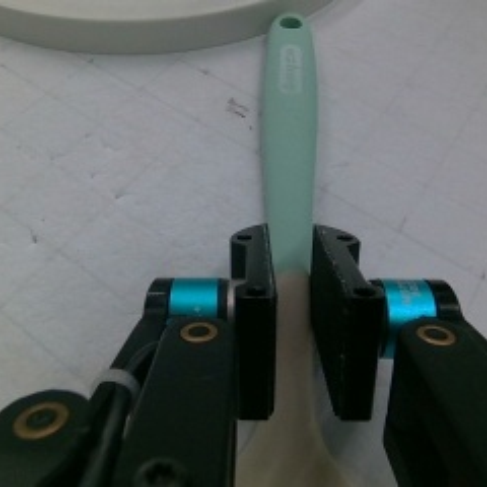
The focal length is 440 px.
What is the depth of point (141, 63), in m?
0.153
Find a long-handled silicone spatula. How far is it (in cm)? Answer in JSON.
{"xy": [285, 459], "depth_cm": 8.1}
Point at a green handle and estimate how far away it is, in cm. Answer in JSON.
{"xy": [287, 141], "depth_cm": 12.2}
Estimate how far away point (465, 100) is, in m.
0.147
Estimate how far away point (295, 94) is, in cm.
13.0
